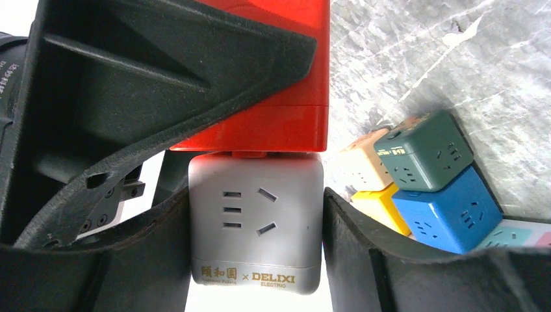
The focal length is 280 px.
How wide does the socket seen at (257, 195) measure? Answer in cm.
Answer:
5.3 centimeters
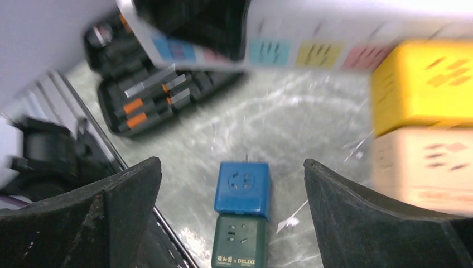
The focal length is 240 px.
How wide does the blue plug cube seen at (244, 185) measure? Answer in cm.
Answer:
6.2 centimeters
